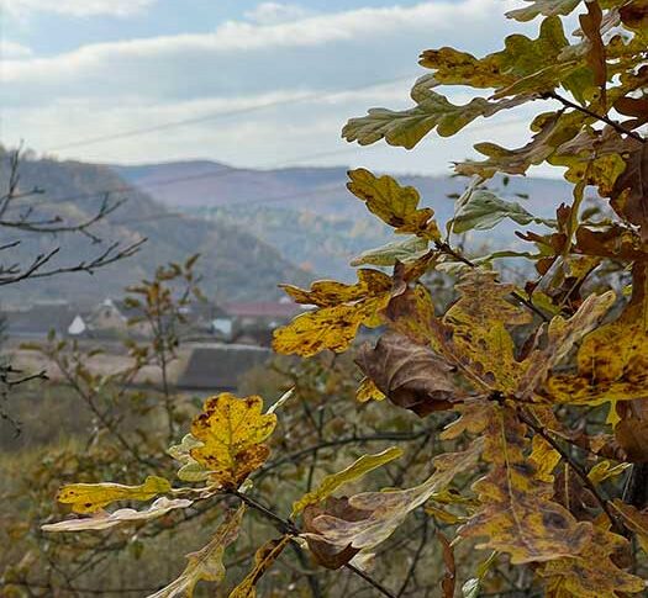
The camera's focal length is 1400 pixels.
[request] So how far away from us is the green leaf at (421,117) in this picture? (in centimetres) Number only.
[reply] 74.4
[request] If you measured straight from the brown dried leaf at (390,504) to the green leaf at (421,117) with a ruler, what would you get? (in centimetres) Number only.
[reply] 20.6
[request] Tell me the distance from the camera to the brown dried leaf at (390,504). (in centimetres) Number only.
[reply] 70.3
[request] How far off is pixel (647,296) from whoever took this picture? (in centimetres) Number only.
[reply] 71.5
